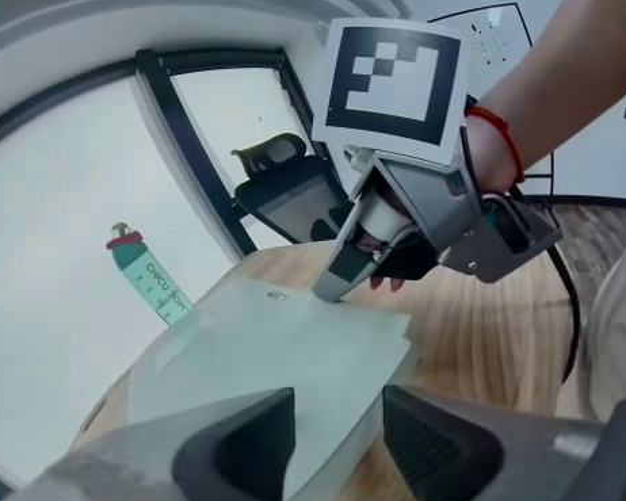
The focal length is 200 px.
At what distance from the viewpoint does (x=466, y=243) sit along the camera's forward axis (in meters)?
0.112

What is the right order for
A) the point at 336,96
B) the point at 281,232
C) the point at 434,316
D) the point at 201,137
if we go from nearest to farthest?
the point at 336,96
the point at 434,316
the point at 281,232
the point at 201,137

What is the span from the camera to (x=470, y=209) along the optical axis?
0.095 m

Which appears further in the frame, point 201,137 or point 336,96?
point 201,137

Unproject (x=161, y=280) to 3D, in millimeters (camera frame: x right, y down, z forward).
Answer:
(-322, 55, 384)

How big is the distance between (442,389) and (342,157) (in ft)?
4.893

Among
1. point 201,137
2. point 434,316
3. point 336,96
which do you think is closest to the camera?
point 336,96

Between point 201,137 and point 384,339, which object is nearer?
point 384,339

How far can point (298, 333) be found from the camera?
6.14 inches

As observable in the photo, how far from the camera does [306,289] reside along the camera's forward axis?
0.332 meters

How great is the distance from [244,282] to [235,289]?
17 mm

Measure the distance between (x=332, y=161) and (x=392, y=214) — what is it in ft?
4.816

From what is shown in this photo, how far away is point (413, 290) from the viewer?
22.0 cm

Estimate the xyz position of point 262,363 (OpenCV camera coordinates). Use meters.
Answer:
(-0.038, 0.079, 0.129)

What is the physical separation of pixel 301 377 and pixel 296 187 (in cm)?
81.7

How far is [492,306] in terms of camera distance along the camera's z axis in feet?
0.488

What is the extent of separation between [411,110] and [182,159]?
97.2cm

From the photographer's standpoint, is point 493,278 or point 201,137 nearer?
point 493,278

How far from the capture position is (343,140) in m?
0.107

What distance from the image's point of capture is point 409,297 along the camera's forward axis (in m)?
0.214

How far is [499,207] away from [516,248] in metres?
0.031

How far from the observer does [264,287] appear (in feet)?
0.846

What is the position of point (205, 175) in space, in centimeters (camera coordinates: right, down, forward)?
(-46.3, -33.2, 83.4)
